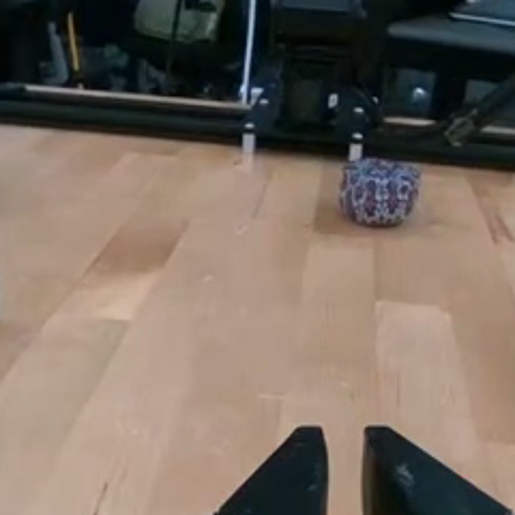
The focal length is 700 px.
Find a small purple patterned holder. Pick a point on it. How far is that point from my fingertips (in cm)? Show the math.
Where the fingertips would meet: pixel (339, 457), depth: about 11.0 cm
Small purple patterned holder: pixel (380, 189), depth: about 52.5 cm
Forward = object depth - fingertip depth = 52.5 - 11.0 = 41.5 cm
Right of the fingertips: about 7.0 cm
Down from the fingertips: about -12.9 cm
Total distance = sqrt(forward^2 + right^2 + down^2) = sqrt(41.5^2 + 7.0^2 + (-12.9)^2) = 44.0 cm
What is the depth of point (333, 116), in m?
0.707
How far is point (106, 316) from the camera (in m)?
0.416
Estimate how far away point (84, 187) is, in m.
0.600
